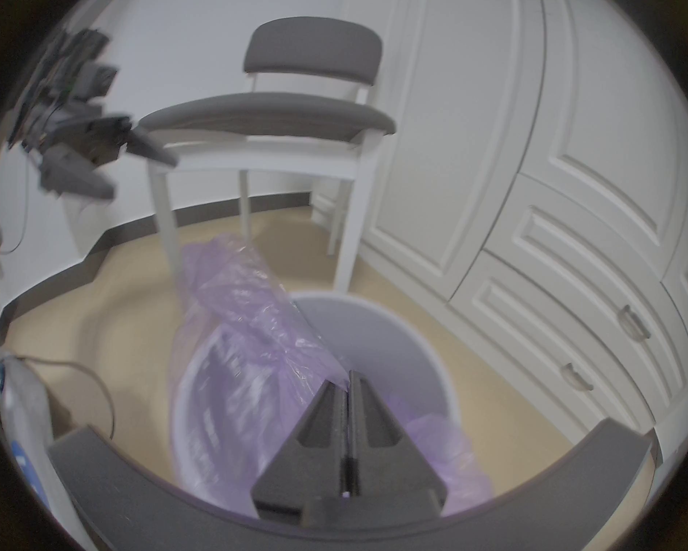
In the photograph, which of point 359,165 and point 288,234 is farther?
point 288,234

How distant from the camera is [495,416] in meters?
0.30

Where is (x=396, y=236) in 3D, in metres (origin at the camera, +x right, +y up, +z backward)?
(0.166, 0.123, -0.580)

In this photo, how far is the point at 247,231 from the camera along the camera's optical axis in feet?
2.12

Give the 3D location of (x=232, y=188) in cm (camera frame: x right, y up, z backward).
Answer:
(-59.3, 46.2, -85.5)

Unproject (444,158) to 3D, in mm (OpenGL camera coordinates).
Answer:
(246, 288, -384)

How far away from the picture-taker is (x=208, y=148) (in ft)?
0.61

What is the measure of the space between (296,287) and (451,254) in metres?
0.45

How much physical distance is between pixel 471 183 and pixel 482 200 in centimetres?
4.6

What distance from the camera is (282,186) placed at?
1002 millimetres

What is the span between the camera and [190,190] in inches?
28.32

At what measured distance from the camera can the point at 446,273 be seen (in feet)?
1.55

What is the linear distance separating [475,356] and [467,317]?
0.406 ft

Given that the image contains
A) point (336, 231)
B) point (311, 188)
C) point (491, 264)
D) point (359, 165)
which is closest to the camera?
point (359, 165)

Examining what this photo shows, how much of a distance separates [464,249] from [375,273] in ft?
1.10

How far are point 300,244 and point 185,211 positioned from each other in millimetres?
653

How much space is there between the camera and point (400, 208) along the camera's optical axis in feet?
1.76

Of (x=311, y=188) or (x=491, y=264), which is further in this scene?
(x=311, y=188)

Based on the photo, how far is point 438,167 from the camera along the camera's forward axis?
15.96 inches

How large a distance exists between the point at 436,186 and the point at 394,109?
0.27 meters

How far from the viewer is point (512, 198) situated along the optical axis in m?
0.29

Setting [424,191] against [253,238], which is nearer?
[424,191]

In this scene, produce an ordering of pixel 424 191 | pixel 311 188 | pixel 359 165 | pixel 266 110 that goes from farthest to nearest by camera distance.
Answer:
pixel 311 188, pixel 424 191, pixel 359 165, pixel 266 110
